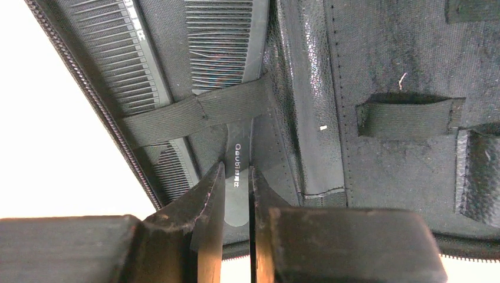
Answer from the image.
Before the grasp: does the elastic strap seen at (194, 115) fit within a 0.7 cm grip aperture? No.
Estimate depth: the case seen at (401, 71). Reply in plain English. The distance between the lens and the case seen at (401, 71) is 11.1 cm.
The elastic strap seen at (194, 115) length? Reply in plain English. Taking its longest dimension, the elastic strap seen at (194, 115) measures about 7.4 cm.
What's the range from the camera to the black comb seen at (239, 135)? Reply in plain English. The black comb seen at (239, 135) appears at a camera distance of 13.7 cm.
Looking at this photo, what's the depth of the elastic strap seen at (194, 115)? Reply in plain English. Measured from the camera, the elastic strap seen at (194, 115) is 12.9 cm away.
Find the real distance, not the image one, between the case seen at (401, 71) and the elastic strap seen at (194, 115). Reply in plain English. The segment joining the case seen at (401, 71) and the elastic strap seen at (194, 115) has a length of 9.8 cm.
